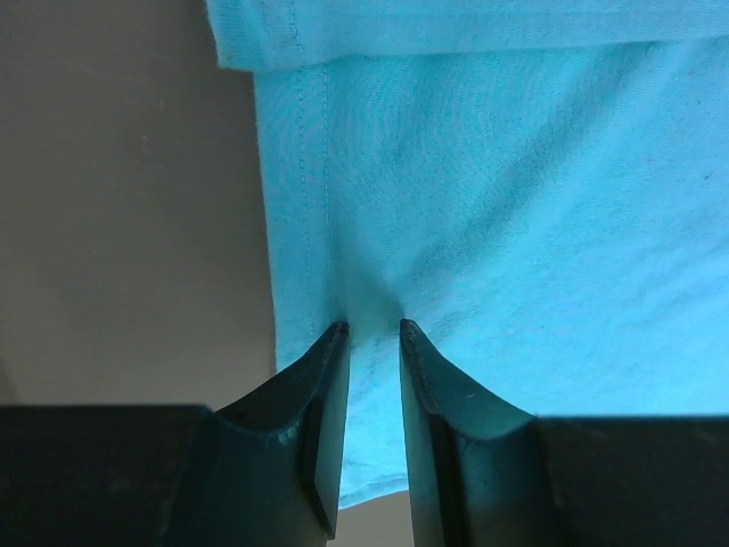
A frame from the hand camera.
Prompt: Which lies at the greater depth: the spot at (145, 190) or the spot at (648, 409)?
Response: spot at (648, 409)

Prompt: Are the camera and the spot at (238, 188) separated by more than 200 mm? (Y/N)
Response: N.

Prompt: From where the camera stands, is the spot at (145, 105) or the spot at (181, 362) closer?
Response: spot at (145, 105)

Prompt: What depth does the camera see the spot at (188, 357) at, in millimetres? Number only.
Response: 144

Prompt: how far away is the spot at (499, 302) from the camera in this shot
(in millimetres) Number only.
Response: 154

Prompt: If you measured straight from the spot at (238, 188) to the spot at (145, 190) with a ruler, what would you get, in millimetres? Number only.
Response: 24

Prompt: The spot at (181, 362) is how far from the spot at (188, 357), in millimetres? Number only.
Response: 3

